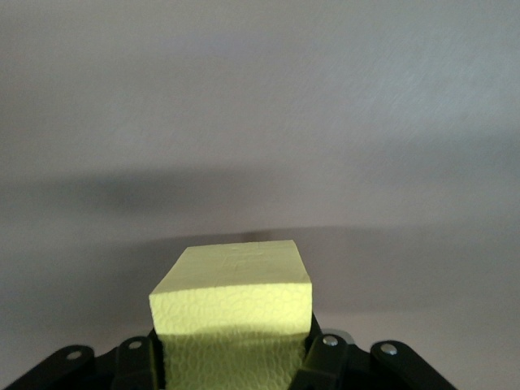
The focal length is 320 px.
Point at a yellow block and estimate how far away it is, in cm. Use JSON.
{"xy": [231, 305], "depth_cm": 11.7}
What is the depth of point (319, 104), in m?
0.205
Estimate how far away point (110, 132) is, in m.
0.218
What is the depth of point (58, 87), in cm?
21.5
